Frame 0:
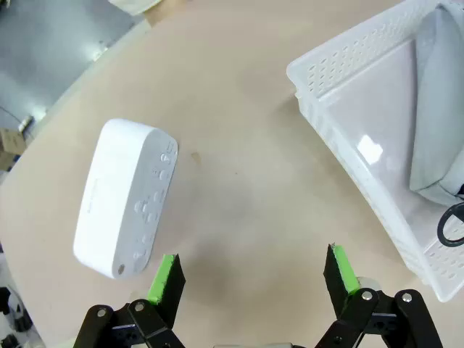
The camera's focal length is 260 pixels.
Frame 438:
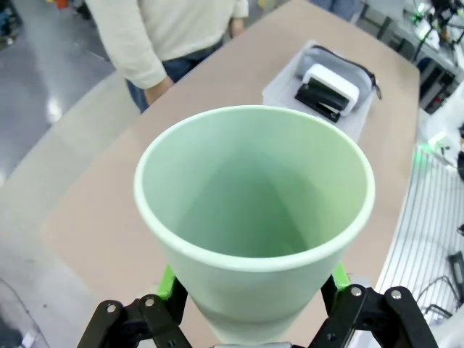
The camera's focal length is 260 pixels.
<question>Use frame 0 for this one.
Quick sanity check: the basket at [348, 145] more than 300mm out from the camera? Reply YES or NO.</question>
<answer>NO</answer>
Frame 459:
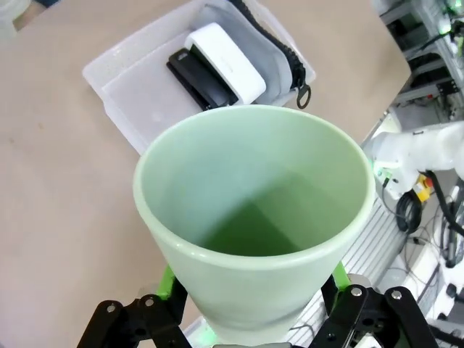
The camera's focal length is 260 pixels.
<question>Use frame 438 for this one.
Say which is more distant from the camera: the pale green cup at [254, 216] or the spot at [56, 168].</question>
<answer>spot at [56, 168]</answer>
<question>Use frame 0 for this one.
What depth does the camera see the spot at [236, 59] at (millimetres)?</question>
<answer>263</answer>
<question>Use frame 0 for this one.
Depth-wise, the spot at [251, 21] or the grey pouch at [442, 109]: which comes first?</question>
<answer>grey pouch at [442, 109]</answer>
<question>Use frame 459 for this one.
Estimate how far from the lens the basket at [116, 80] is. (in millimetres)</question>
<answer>358</answer>
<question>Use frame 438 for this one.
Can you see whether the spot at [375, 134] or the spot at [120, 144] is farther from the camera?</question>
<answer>spot at [375, 134]</answer>
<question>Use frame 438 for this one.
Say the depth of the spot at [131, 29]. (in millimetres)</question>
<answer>446</answer>
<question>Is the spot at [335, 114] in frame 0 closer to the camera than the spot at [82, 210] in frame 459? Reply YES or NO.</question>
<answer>YES</answer>
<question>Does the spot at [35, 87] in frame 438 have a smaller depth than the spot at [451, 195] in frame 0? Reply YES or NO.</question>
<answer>NO</answer>
